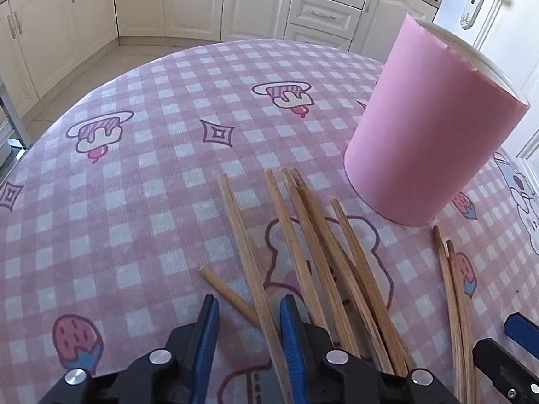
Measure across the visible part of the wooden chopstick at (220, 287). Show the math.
Actual size ~ 3.7 cm
Edges: (200, 268), (259, 322)
Size in the image = sqrt((259 - 200)**2 + (322 - 268)**2) = 80 px
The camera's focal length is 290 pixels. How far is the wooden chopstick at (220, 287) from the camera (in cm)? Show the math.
Distance = focal length * actual size / size in the image = 290 * 3.7 / 80 = 13.4 cm
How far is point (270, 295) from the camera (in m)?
0.132
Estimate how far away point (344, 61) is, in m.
0.269
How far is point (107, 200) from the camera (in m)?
0.148
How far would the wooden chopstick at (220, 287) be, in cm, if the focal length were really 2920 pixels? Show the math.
Distance = focal length * actual size / size in the image = 2920 * 3.7 / 80 = 135.1 cm
